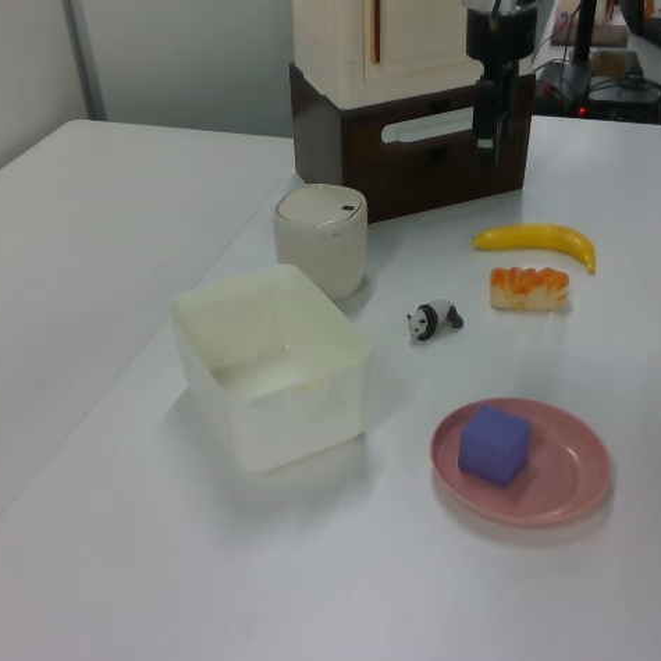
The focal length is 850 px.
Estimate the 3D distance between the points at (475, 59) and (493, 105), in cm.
6.1
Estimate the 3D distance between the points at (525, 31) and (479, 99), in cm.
8.5
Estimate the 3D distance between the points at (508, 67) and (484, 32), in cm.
6.3
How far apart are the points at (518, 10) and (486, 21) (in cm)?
3.5
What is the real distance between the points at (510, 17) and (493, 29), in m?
0.028
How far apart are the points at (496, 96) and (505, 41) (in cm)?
5.9
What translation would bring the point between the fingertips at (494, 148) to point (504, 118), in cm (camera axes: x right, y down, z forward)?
1.7, -4.0, 2.0
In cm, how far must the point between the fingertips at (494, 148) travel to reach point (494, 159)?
5.0
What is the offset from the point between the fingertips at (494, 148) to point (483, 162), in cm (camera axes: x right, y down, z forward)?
-2.3, 2.5, -4.3
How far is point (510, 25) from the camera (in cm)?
90.0
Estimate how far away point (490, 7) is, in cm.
88.8
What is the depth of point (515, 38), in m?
0.908
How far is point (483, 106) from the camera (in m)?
0.923
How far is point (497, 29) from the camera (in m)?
0.908
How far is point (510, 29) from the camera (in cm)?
90.3
